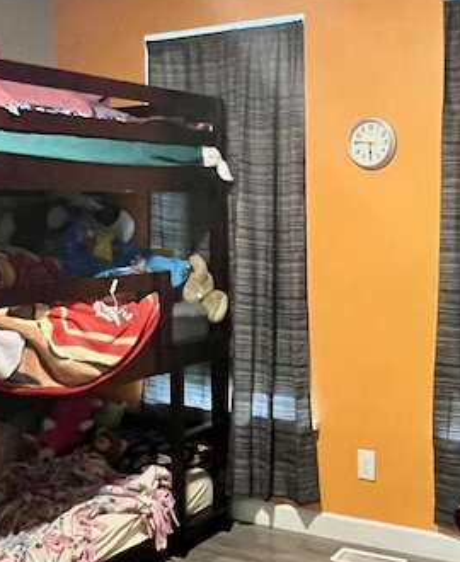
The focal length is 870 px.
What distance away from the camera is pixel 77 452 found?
357 centimetres

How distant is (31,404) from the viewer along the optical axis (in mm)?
2923

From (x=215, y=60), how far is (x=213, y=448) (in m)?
1.63

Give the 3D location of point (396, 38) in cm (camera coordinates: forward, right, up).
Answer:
(327, 63, 92)

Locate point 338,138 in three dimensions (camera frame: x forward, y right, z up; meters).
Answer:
(3.44, 0.43, 0.57)

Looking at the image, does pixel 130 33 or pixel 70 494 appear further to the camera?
pixel 130 33

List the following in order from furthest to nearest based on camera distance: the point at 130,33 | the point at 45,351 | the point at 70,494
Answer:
the point at 130,33, the point at 70,494, the point at 45,351

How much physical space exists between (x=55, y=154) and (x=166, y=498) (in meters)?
1.36

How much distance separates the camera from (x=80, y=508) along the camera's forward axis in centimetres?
312

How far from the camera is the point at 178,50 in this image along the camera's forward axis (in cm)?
380

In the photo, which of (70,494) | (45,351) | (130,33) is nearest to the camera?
(45,351)

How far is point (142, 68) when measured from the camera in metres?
3.95

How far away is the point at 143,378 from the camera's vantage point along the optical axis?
3.53 meters

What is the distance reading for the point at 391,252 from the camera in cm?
336

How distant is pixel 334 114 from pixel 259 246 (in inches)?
24.2

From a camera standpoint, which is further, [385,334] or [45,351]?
[385,334]

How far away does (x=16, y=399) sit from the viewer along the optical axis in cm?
278

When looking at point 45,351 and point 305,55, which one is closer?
point 45,351

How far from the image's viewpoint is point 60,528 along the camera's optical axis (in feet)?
9.86

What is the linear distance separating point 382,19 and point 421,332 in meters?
1.21

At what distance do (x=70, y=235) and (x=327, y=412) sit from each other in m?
1.26

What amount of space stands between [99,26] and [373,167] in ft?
5.03

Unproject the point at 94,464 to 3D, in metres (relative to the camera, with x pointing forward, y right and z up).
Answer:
(3.45, -0.52, -0.71)
